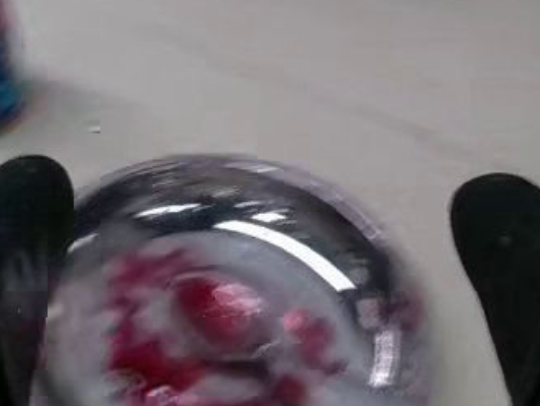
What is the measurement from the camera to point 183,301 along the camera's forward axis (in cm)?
23.5

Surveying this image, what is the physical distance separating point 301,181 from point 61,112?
0.133 meters

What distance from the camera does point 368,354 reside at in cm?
21.1

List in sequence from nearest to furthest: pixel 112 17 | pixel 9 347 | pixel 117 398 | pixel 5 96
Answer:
pixel 9 347, pixel 117 398, pixel 5 96, pixel 112 17

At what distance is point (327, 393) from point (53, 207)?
133 mm

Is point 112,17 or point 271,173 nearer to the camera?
point 271,173

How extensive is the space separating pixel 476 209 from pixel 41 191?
6.4 centimetres

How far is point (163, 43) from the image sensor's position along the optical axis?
0.370 m

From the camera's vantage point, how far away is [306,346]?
221 millimetres

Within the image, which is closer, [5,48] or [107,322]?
[107,322]

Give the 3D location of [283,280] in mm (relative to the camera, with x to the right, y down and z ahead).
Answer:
(4, 28, 244)

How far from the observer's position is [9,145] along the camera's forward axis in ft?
0.951

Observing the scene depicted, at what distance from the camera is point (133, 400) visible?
0.668 ft

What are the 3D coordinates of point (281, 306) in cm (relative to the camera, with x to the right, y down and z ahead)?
(0.4, 3.6, 23.5)

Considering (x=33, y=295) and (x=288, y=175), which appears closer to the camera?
(x=33, y=295)

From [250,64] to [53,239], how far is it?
0.285m

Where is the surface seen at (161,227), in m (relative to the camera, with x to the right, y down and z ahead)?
(-0.043, 0.010, 0.257)

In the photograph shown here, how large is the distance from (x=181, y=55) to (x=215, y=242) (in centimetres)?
14.9

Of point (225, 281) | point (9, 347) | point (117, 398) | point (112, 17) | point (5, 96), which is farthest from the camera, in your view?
point (112, 17)

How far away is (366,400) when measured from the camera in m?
0.198

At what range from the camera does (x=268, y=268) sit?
24.7 cm

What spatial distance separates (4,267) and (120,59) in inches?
11.72

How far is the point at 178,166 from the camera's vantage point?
259mm
